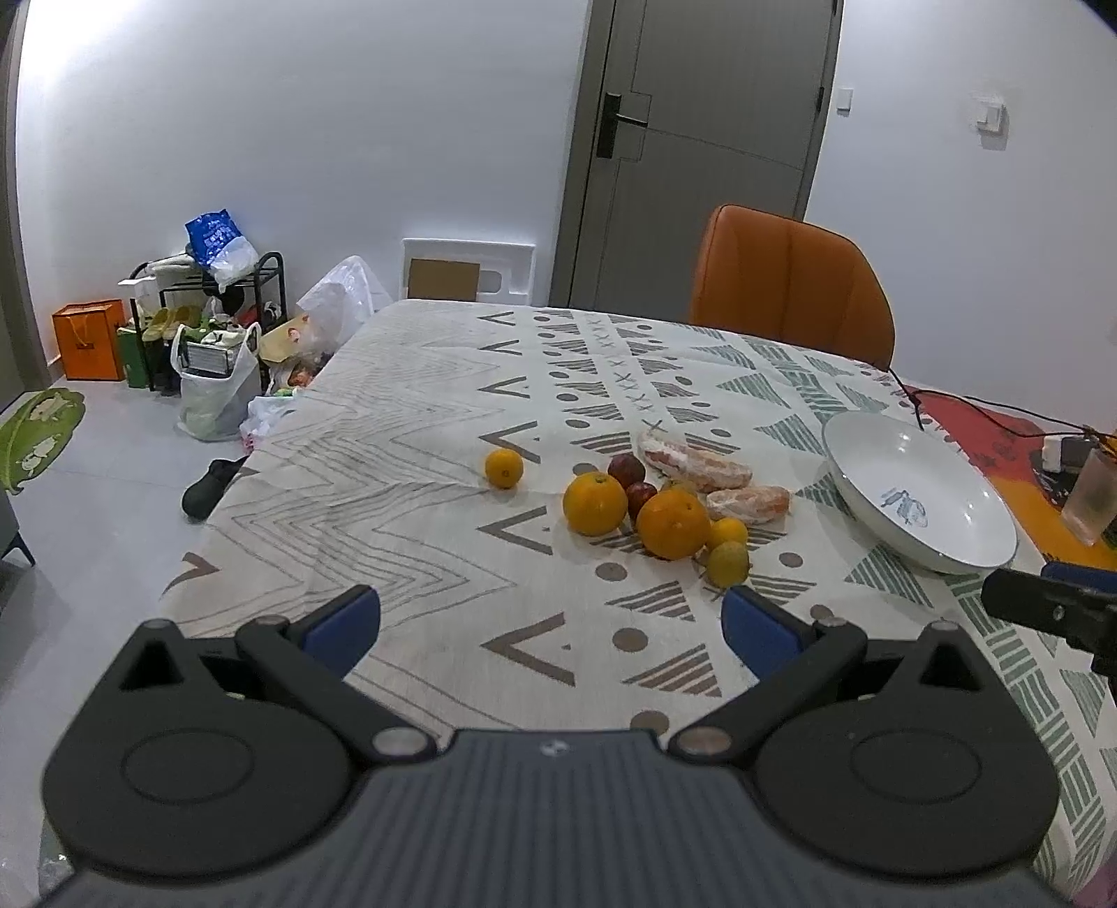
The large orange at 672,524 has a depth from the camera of 0.287 meters.
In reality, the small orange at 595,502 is 0.037 meters wide.
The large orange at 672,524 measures 0.040 meters across.
